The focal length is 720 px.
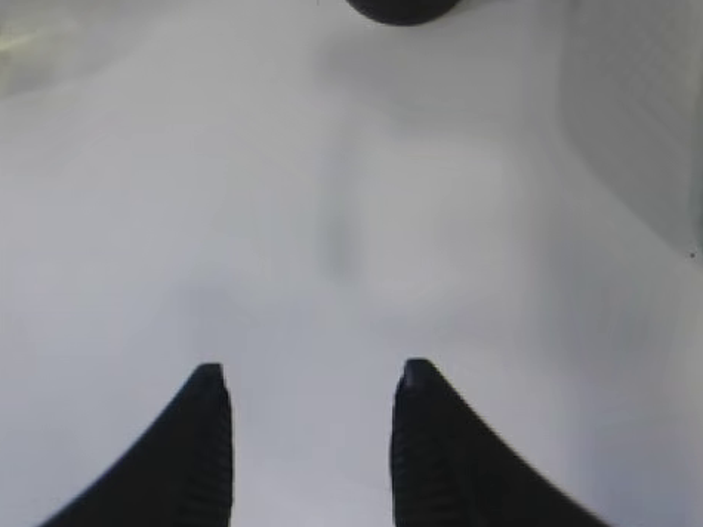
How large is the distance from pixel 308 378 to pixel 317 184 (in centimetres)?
10.1

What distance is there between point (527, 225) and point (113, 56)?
242mm

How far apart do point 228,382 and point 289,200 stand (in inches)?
3.97

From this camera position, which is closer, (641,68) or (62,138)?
(641,68)

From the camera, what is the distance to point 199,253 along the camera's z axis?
1.266ft

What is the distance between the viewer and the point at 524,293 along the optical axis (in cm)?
36.4

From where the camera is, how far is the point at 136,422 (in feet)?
1.271

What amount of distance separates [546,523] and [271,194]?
0.318 m

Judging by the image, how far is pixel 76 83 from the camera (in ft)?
1.306

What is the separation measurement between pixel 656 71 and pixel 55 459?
1.206 feet

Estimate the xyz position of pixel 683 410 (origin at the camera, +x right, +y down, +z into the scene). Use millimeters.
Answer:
(155, 68, 354)

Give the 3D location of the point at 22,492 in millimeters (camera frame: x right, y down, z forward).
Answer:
(-178, 124, 395)

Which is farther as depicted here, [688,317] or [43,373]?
[43,373]

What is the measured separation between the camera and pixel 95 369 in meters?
0.392

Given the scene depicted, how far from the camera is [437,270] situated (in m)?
0.370

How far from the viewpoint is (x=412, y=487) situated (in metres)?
0.105

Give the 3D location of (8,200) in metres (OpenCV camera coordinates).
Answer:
(-0.194, -0.035, 0.402)

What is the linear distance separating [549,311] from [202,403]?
28.8 cm

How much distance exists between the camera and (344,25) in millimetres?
378

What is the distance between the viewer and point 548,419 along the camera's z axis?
1.187 feet
